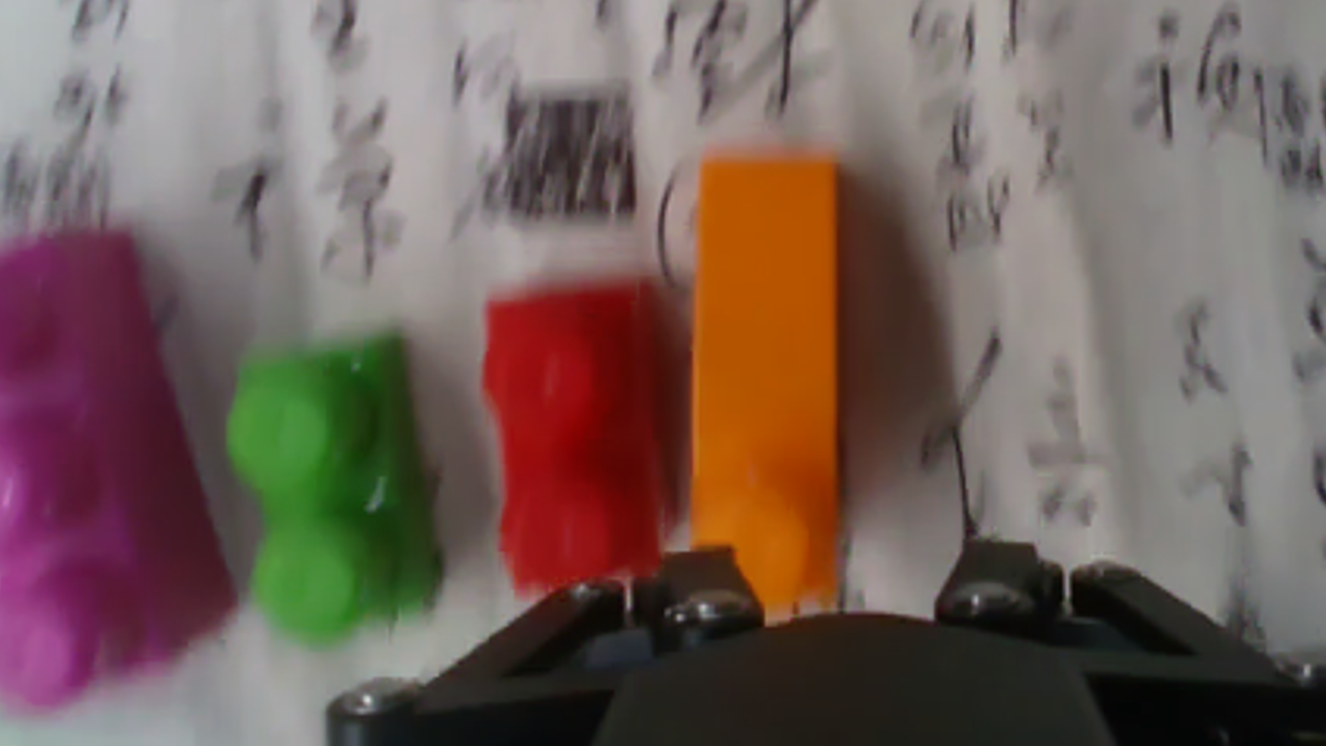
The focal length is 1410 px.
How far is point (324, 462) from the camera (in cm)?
30.6
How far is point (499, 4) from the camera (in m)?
0.34
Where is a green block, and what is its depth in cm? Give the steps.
Location: (333, 487)
Edges: (308, 348), (356, 629)
Size in pixels = √((356 - 308)² + (629 - 348)²) = 285 px
Real size ≈ 6.1 cm
Distance from the camera = focal length · real size / size in pixels = 1410 · 6.1 / 285 = 30.2 cm
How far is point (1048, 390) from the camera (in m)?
0.35
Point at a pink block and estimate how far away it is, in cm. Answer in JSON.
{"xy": [45, 456], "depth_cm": 28.7}
